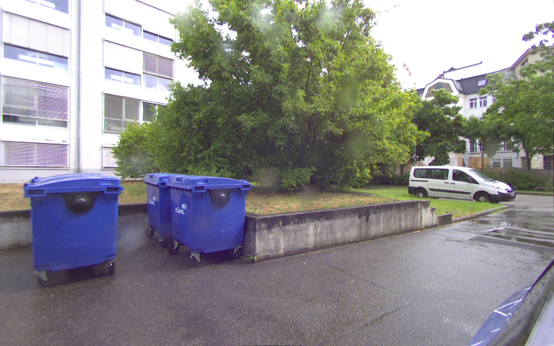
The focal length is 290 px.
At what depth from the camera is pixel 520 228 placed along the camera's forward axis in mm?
8077

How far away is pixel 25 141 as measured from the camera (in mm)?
14545

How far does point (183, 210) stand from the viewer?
15.0 ft

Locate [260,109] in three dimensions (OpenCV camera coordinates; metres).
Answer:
(-0.40, -1.83, 9.01)

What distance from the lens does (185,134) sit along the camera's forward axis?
9434 millimetres

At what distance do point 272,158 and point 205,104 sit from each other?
2.78 meters

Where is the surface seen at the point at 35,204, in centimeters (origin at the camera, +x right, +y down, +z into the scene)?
(-283, 39, 340)

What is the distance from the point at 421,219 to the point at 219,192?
605cm

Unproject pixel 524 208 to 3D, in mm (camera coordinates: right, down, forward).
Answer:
(10879, 1593, 12403)

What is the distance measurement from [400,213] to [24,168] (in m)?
17.6

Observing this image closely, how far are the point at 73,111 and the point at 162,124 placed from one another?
937 centimetres

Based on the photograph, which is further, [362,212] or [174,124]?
[174,124]

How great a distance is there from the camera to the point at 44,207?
3.46m

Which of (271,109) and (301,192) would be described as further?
(301,192)

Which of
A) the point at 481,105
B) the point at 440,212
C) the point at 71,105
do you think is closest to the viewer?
the point at 440,212

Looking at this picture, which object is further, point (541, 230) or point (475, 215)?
point (475, 215)

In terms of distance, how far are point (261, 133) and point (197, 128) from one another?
216 centimetres

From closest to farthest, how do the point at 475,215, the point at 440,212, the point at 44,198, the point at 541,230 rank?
the point at 44,198 → the point at 541,230 → the point at 440,212 → the point at 475,215

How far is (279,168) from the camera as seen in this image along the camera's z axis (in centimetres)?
881

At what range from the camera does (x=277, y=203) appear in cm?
640

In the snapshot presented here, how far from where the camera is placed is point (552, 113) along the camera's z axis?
90.0ft

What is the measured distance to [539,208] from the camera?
1204 cm

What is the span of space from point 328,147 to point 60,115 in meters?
15.1
